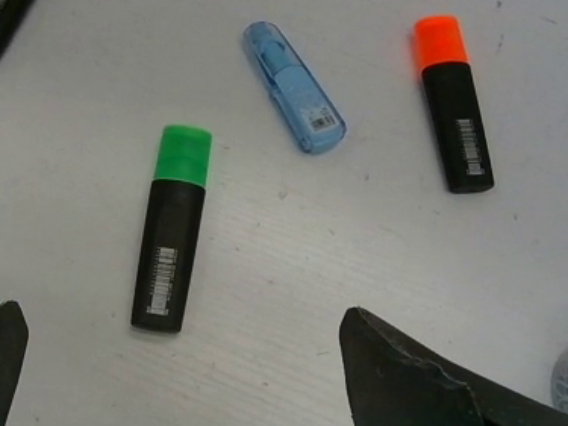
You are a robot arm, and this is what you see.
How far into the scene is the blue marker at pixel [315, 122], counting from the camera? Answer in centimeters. Approximately 31.1 centimeters.
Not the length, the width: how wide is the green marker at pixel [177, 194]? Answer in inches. About 1.0 inches across.
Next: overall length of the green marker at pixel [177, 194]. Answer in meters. Around 0.105 meters long.
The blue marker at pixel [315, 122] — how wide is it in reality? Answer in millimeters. Around 25 millimeters across.
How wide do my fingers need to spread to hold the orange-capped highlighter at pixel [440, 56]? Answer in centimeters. I'd estimate 2.5 centimeters.
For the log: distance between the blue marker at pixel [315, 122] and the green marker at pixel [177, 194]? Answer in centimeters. It comes to 8.4 centimeters.
